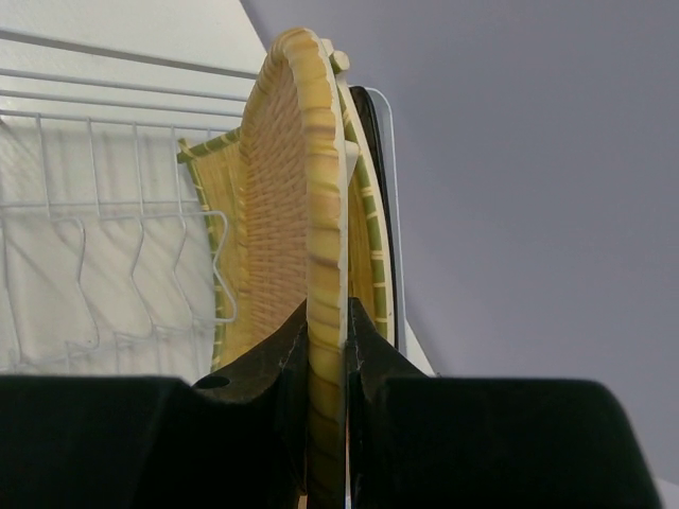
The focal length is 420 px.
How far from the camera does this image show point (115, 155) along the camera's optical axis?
1.077ft

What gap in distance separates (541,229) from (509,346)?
162 millimetres

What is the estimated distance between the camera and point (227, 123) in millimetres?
382

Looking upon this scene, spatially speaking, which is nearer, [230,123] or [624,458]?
[624,458]

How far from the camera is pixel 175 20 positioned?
355mm

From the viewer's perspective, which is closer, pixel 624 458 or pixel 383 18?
pixel 624 458

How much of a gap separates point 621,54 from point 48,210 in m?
0.385

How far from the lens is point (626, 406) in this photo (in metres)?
0.377

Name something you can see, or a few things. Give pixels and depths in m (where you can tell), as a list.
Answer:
- orange rounded square plate [318,191]: 0.101 m
- wire dish rack [106,212]
- black plate [384,202]
- yellow woven square plate [368,244]: 0.195 m

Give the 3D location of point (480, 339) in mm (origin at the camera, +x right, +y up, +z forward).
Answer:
(148, -99, 468)

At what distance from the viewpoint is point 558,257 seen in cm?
33.4

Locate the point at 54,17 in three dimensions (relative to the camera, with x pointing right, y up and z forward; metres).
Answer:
(-0.216, 0.173, 0.304)

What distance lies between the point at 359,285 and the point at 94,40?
294mm

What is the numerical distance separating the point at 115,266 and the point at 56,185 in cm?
7.3

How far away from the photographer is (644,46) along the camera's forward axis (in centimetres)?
21.9

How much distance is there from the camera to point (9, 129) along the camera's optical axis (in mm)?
290

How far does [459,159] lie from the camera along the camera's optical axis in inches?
13.52
